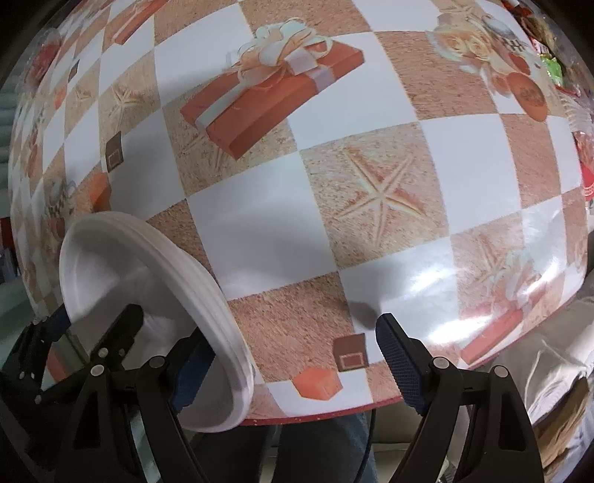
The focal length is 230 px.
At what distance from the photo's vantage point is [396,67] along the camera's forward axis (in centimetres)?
8.4

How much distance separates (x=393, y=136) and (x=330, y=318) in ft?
0.340

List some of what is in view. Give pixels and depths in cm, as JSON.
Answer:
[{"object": "checkered tablecloth", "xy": [260, 223], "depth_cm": 11.5}]

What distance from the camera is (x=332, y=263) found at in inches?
4.58

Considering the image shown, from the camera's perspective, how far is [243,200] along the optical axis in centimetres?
11.2

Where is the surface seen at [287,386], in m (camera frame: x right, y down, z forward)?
(-0.005, 0.095, 0.142)

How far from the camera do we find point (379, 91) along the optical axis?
9.0 cm

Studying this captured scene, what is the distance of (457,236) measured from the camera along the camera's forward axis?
10.4cm

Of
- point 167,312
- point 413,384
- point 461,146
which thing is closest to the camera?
point 413,384

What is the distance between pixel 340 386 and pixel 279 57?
206 mm

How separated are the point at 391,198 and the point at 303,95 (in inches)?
2.69

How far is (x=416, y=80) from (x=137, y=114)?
0.170 m

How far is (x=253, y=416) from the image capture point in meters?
0.157

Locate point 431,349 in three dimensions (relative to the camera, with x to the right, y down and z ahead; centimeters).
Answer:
(9.0, 6.4, 12.2)

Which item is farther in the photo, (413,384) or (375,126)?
(375,126)

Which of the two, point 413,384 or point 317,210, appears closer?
point 413,384

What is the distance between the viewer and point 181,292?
0.067 meters

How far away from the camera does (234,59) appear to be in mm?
91
